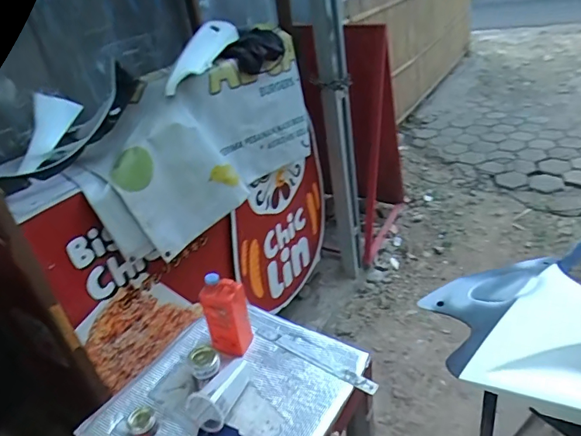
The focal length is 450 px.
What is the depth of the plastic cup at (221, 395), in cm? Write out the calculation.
Endpoints: (191, 418), (250, 370)
True size ≈ 16.9 cm
Apparent size = √((250 − 191)² + (418 − 370)²) = 76 px
Distance = focal length × true size / apparent size = 450 × 16.9 / 76 = 100.1 cm
